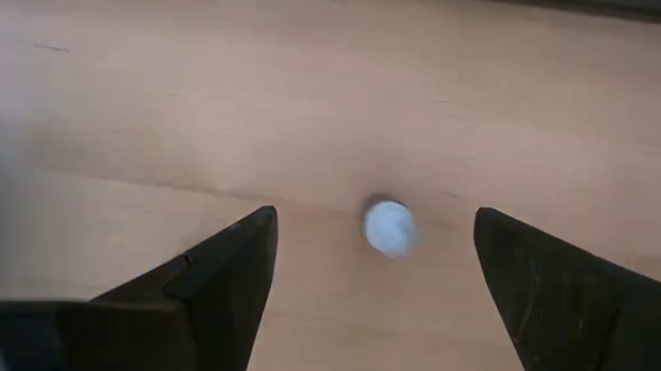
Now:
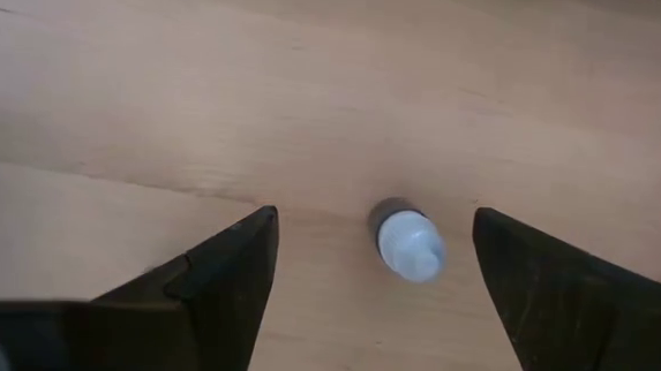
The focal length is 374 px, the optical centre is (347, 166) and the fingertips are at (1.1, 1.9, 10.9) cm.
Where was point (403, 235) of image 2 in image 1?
[393, 227]
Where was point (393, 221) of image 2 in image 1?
[382, 214]
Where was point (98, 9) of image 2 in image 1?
[129, 43]
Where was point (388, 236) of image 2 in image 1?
[378, 227]
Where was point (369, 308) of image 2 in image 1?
[365, 290]
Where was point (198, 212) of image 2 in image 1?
[215, 209]
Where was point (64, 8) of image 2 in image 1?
[101, 43]
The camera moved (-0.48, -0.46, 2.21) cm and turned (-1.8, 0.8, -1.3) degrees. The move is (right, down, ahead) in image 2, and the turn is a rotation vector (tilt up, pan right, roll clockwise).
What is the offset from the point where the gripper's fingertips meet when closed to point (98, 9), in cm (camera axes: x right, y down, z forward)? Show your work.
Same point in image 1: (129, 43)
Lens distortion: small
Without the rotation = (129, 43) rotated by (1.8, -0.8, 1.3) degrees = (122, 24)
Disparity in x = 122 − 98 = 24 px
Pixels from centre = 122 − 347 = -225 px
Depth = (focal length × move right − pixels from centre × move ahead) / disparity = (374 × (-0.48) − (-225) × 2.21) / 24 = (-179.52 − (-497.25)) / 24 = 317.73 / 24 = 13.2 cm
Right of the camera = (x − centre x) × depth / focal length = (98 − 347) × 13.2 / 374 = -8.8 cm
Down from the camera = (y − centre y) × depth / focal length = (9 − 166) × 13.2 / 374 = -5.5 cm
Offset = (right, down, depth) − fingertips = (-8.8, -5.5, 13.2) − (1.1, 1.9, 10.9) = (-9.9, -7.4, 2.3) cm
Between the fingers? no
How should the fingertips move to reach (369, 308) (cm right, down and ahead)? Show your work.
Same point in image 1: (365, 290)
Lens distortion: small
Without the rotation = (365, 290) rotated by (1.8, -0.8, 1.3) degrees = (357, 277)
Disparity in y = 277 − 308 = -31 px
Pixels from centre = 277 − 166 = 111 px
Depth = (focal length × move down − pixels from centre × move ahead) / disparity = (374 × (-0.46) − 111 × 2.21) / (-31) = (-172.04 − 245.31) / (-31) = -417.35 / (-31) = 13.5 cm
Right of the camera = (x − centre x) × depth / focal length = (369 − 347) × 13.5 / 374 = 0.8 cm
Down from the camera = (y − centre y) × depth / focal length = (308 − 166) × 13.5 / 374 = 5.1 cm
Offset = (right, down, depth) − fingertips = (0.8, 5.1, 13.5) − (1.1, 1.9, 10.9) = (-0.3, 3.2, 2.6) cm
Between the fingers? no
